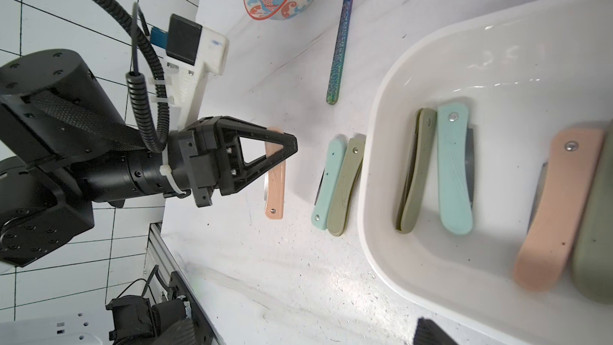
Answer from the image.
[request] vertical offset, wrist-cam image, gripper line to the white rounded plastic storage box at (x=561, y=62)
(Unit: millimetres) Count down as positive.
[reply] -86
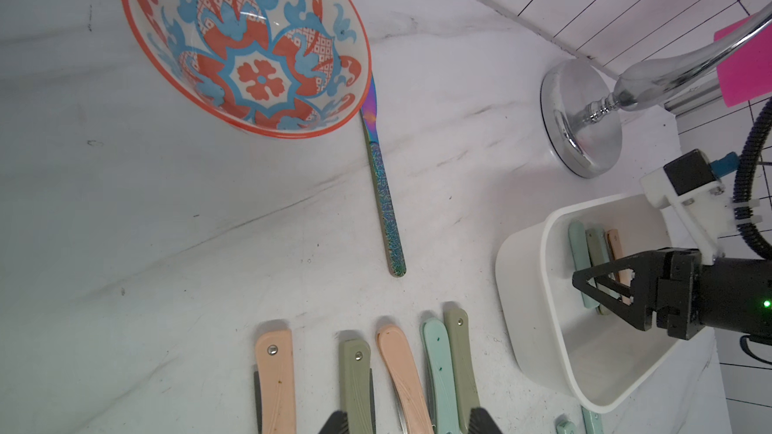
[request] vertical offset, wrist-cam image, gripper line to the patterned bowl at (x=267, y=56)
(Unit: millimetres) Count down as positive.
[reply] -112
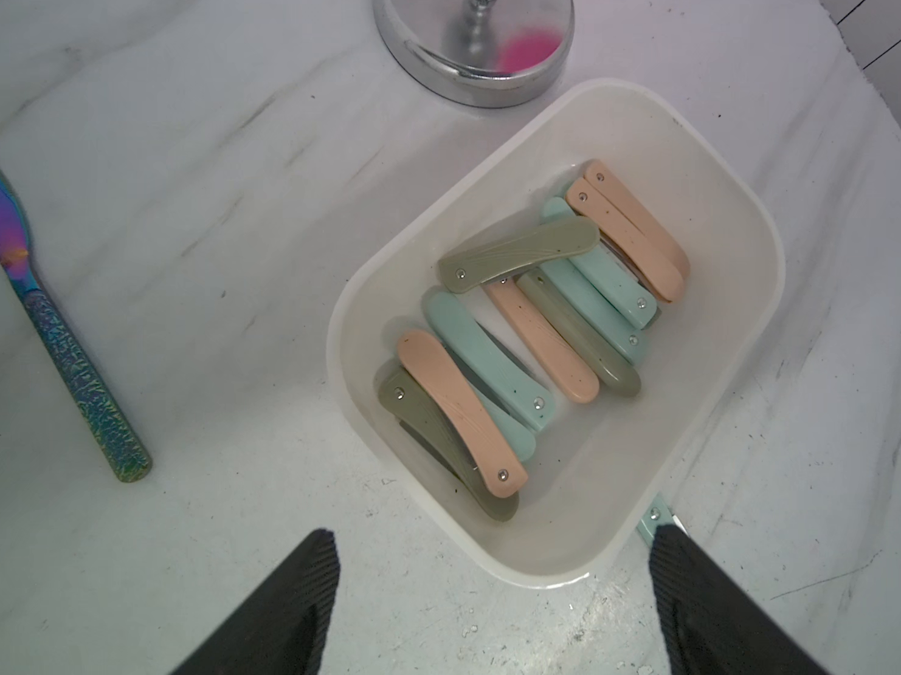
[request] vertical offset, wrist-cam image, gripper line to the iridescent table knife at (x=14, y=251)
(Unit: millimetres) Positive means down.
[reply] -21
